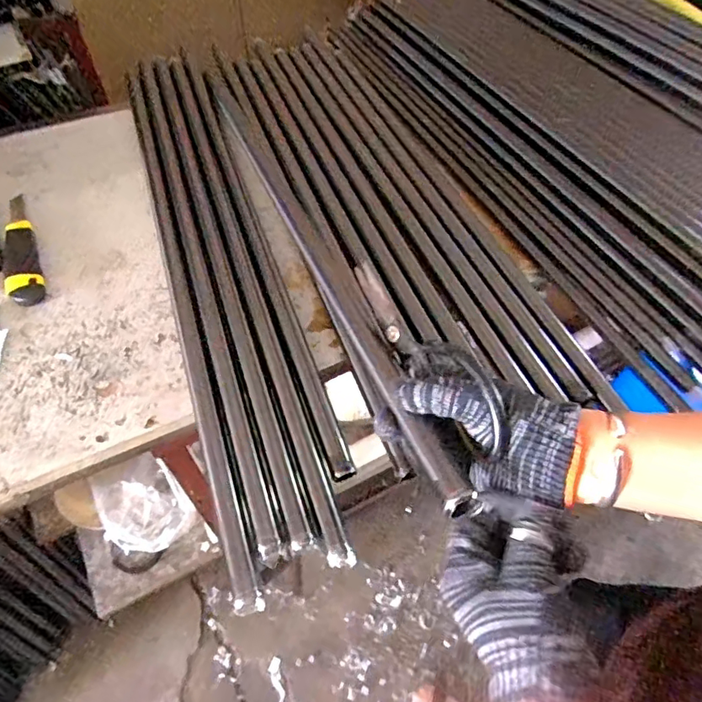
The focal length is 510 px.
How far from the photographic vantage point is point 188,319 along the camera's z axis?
552 mm

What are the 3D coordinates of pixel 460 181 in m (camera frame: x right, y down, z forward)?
(0.154, -0.237, 0.708)

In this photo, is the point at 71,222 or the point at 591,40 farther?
the point at 591,40

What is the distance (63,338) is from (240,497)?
11.08 inches

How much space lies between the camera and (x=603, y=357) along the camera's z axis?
568 mm

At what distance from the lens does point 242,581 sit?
40.5 cm

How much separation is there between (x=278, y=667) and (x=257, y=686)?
54mm

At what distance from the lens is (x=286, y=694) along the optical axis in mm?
1059

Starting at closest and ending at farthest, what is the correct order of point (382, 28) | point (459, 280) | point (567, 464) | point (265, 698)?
point (567, 464) < point (459, 280) < point (382, 28) < point (265, 698)

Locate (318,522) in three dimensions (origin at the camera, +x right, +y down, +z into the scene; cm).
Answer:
(-2.8, 14.6, 43.1)

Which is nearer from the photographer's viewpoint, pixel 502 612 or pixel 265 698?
pixel 502 612

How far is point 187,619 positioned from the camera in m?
1.108

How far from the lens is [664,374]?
0.543 m

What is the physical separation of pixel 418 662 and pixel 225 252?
0.980 metres

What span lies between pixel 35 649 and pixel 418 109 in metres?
1.229

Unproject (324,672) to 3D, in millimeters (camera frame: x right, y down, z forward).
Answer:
(-57, 689, 1084)

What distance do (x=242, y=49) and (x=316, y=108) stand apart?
0.220 meters

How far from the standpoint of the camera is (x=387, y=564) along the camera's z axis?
1.191m

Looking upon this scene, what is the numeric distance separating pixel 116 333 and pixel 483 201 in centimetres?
49.3

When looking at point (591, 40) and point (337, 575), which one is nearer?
point (591, 40)

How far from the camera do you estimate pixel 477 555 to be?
0.312 metres

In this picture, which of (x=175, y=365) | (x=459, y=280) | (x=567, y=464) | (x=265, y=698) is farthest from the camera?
(x=265, y=698)

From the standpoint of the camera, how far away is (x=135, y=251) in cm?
62.9
